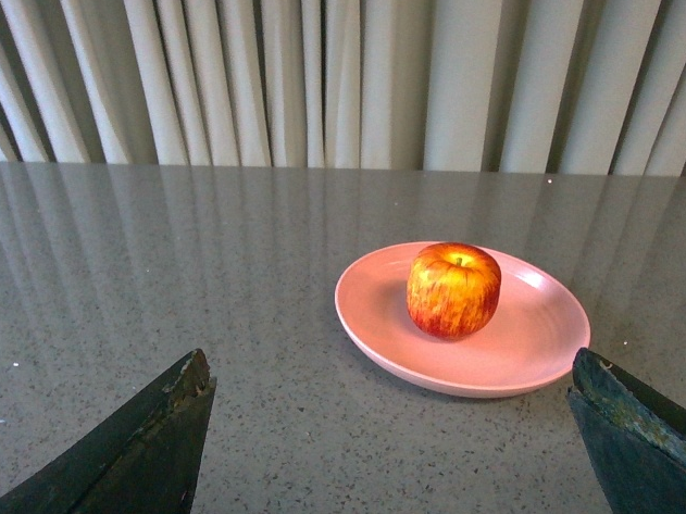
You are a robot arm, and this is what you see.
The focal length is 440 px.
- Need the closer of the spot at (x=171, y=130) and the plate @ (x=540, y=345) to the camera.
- the plate @ (x=540, y=345)
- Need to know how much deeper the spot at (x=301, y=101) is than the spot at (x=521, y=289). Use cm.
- 30.3 cm
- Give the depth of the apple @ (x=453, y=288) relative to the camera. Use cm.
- 29.8 cm
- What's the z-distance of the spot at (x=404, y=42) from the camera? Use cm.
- 64.2 cm
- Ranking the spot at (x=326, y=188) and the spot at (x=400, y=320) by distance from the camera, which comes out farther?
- the spot at (x=326, y=188)
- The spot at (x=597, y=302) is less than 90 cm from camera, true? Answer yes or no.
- yes
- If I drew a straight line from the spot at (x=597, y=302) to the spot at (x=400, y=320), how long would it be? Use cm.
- 18.7 cm
